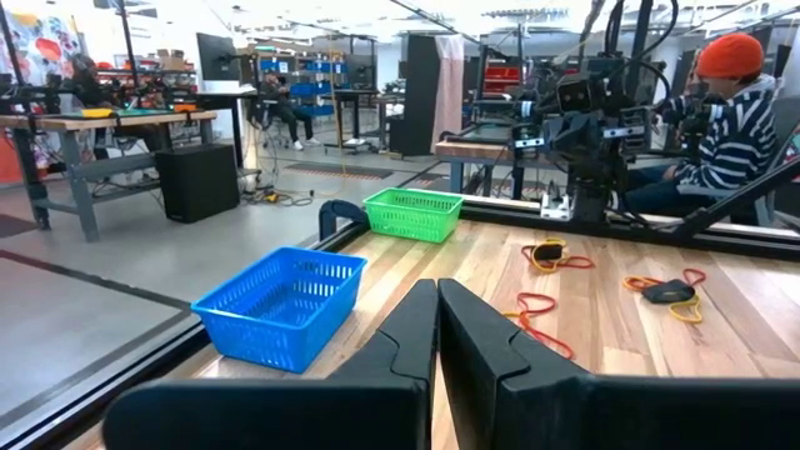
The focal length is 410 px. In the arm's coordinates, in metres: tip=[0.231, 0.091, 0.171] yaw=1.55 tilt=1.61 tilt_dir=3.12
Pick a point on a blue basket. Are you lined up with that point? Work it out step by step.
Blue basket: at (265, 326)
Going straight down, the gripper lands: below the image
Error right in the image: about -0.124 m
Error up in the image: about 0.192 m
Image right, in the arm's axes = (cos(yaw), sin(yaw)) = (cos(1.55), sin(1.55)) = (0.021, 1.000)
Image up, in the arm's axes = (-sin(yaw), cos(yaw)) = (-1.000, 0.021)
Move = error right * image right + error up * image up = -0.124 * (0.021, 1.000) + 0.192 * (-1.000, 0.021) = (-0.195, -0.120) m
Target = tip + move = (0.231, 0.091) + (-0.195, -0.120) = (0.036, -0.029) m
Length of the move = sqrt((-0.195)^2 + (-0.120)^2) = 0.229 m
Lined up (within 0.02 m)? 0.229 >= 0.02, so no
